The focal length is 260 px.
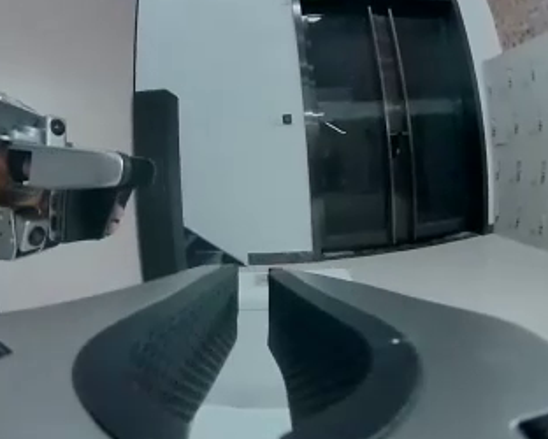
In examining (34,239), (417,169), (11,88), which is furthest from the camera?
(417,169)

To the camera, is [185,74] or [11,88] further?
[185,74]

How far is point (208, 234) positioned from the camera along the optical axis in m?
2.509

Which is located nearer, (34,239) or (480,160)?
(34,239)

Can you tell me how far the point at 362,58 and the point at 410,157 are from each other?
1104mm

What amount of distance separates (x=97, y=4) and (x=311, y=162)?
2020 millimetres

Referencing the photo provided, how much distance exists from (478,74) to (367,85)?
126.0cm

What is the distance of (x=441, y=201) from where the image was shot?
263.4 centimetres

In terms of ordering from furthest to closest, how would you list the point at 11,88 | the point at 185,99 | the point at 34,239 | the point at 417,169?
the point at 417,169 → the point at 185,99 → the point at 11,88 → the point at 34,239

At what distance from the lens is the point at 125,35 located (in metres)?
0.829

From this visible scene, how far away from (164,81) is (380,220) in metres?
2.539

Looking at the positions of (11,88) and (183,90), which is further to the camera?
(183,90)

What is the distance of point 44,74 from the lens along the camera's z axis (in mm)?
596

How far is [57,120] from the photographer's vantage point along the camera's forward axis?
0.203 meters

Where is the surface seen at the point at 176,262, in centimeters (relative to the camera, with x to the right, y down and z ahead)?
(-39.9, 19.1, 109.9)

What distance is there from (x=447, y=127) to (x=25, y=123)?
3.191 metres

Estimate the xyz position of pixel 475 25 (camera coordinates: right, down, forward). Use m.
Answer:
(2.305, -1.925, 2.026)

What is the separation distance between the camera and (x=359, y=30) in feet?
7.149

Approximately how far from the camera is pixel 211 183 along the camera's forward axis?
2400 millimetres

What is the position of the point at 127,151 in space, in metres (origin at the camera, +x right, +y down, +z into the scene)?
(-0.592, -0.247, 0.956)

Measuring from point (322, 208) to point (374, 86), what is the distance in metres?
1.310

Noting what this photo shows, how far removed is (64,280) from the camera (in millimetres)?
790

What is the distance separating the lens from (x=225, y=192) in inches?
95.35
